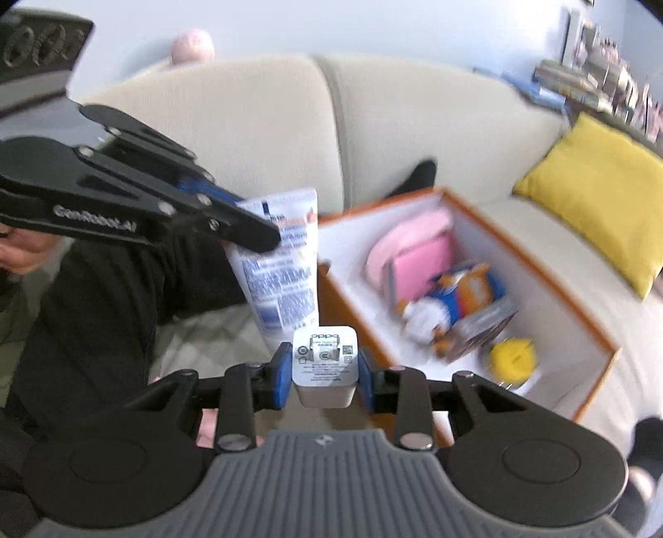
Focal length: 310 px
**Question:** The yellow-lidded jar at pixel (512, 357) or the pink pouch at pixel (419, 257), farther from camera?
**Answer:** The pink pouch.

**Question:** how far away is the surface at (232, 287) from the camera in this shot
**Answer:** 34.7 cm.

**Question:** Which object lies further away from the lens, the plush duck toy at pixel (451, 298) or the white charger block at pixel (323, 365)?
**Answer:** The plush duck toy.

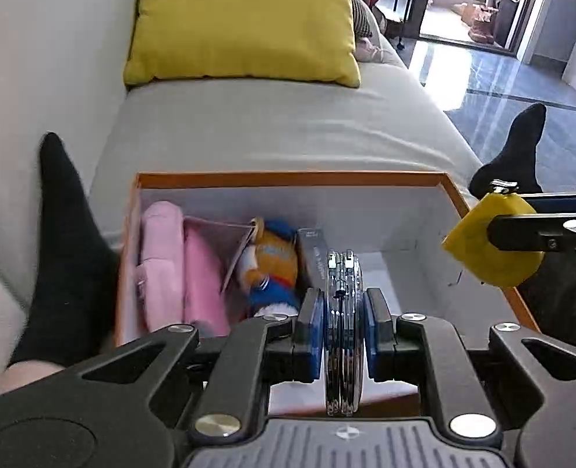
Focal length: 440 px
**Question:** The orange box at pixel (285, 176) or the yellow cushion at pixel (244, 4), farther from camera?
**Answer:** The yellow cushion.

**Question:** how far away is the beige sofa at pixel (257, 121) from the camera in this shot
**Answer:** 64.9 cm.

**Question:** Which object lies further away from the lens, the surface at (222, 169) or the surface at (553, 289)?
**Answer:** The surface at (222, 169).

